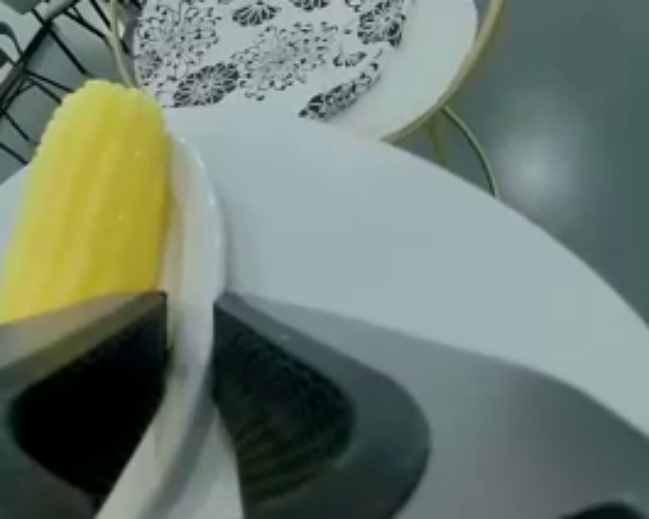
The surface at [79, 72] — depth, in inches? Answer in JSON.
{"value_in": 67.6}
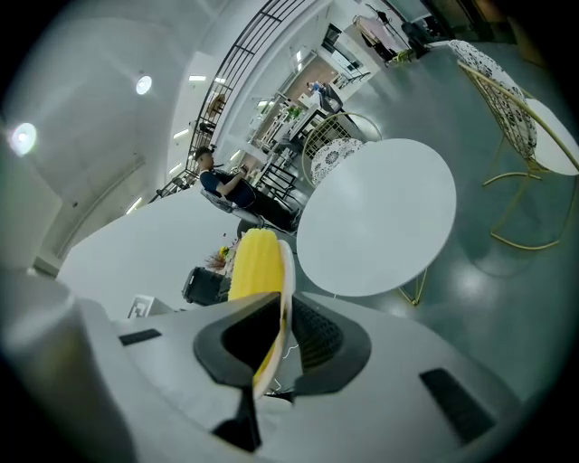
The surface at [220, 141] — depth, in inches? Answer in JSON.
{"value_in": 158.5}
